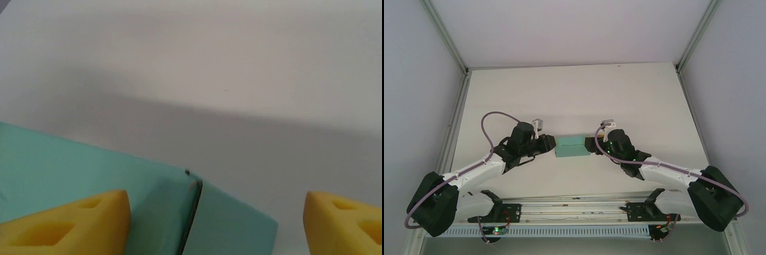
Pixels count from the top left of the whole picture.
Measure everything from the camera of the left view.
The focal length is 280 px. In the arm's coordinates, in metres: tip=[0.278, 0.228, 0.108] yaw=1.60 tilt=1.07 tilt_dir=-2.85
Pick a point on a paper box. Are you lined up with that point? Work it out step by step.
Paper box: pixel (71, 167)
Spot straight below the gripper: (289, 230)
Gap right in the picture ≈ -0.066 m
Gap up in the picture ≈ 0.018 m
Picture right, in the arm's axes = (cos(yaw), sin(yaw)) = (cos(1.60), sin(1.60)) = (-0.029, 1.000)
Picture up, in the arm's axes = (-sin(yaw), cos(yaw)) = (-1.000, -0.029)
Move = gap right × picture right + gap up × picture up = -0.066 × (-0.029, 1.000) + 0.018 × (-1.000, -0.029) = (-0.016, -0.067) m
New position = tip + move = (0.278, 0.228) + (-0.016, -0.067) = (0.262, 0.161) m
Length of the move = √((-0.016)² + (-0.067)²) = 0.069 m
Lined up (within 0.02 m)? 0.069 ≥ 0.02, so no
